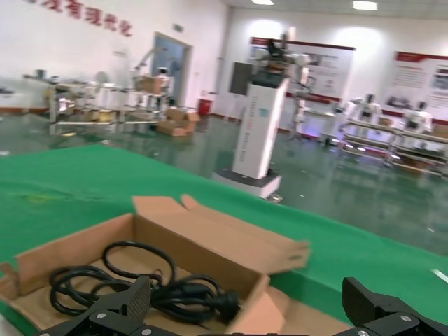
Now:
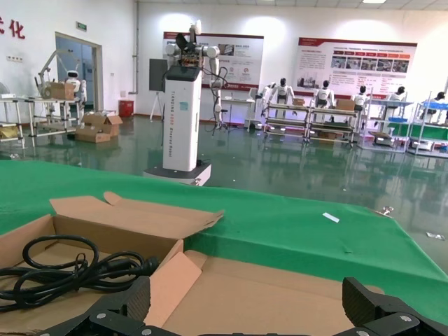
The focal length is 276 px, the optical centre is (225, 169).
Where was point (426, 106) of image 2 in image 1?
out of view
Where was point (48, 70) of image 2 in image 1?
[144, 65]
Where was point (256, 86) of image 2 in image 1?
[338, 99]
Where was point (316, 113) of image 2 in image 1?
[405, 136]
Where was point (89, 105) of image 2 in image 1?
[172, 100]
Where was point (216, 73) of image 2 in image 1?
[302, 83]
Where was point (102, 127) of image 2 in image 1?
[181, 122]
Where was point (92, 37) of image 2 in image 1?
[186, 38]
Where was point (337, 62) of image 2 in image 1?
[439, 82]
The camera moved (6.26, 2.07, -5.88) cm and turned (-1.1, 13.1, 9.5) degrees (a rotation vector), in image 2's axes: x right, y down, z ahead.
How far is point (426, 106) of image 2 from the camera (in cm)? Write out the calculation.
In image 1: out of view, so can't triangulate
Depth ≈ 501.7 cm
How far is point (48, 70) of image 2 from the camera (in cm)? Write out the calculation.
In image 1: (144, 65)
Lens distortion: small
Corrected for the turn = (144, 65) rotated by (1.1, -13.1, -9.5) degrees = (49, 69)
Parallax in x = 49 − 48 = 1 px, too small to triangulate
Depth ≈ 487.5 cm
